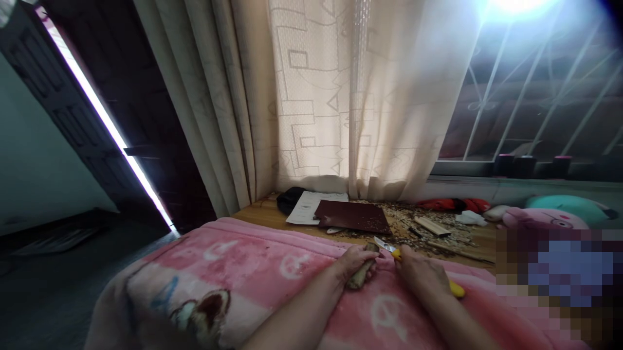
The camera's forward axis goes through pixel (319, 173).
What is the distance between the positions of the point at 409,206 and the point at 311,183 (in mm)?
462

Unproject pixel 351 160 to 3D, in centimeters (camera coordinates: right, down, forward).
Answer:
(12.9, -7.0, 61.6)

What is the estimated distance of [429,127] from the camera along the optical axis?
0.463 m

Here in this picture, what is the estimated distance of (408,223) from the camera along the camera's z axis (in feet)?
1.782

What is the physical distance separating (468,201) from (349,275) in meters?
0.593

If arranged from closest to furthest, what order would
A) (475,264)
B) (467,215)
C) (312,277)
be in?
(312,277) → (475,264) → (467,215)

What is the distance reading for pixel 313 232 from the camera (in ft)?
1.666

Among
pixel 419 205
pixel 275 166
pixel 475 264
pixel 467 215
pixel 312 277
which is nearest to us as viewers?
pixel 312 277

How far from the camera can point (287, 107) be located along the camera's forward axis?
0.573 meters

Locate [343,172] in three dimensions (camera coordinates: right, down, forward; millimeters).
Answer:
(112, -12, 716)

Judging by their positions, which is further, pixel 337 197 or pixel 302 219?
pixel 337 197

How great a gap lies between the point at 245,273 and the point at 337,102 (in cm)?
75.4

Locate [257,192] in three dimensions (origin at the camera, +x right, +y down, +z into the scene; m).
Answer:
(-0.307, 0.120, 0.757)

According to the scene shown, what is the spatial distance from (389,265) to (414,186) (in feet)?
1.313

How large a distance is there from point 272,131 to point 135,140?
105.0cm

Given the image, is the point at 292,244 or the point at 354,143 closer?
the point at 292,244

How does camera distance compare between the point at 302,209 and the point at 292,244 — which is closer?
the point at 292,244

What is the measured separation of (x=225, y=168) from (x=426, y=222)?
83.5 cm

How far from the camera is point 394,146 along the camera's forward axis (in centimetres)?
57.0

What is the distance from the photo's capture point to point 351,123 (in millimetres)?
534

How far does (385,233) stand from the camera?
1.612 ft

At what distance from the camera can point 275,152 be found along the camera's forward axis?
30.09 inches

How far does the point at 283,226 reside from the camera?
0.539 meters
